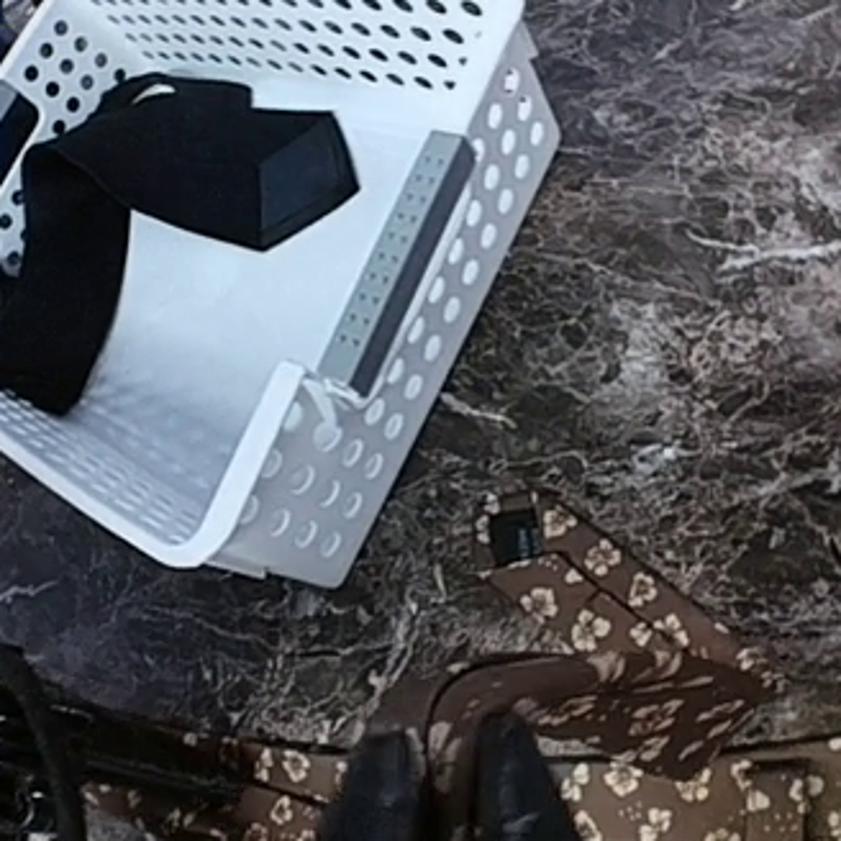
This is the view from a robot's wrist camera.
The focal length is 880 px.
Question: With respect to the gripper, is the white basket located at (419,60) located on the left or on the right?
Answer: My answer: left.

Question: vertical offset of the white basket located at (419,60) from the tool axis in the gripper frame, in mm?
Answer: Move the gripper 32 millimetres up.

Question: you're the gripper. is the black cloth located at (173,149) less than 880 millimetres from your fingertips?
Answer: Yes

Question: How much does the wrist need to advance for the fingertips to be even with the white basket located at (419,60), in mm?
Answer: That'd be 281 millimetres.

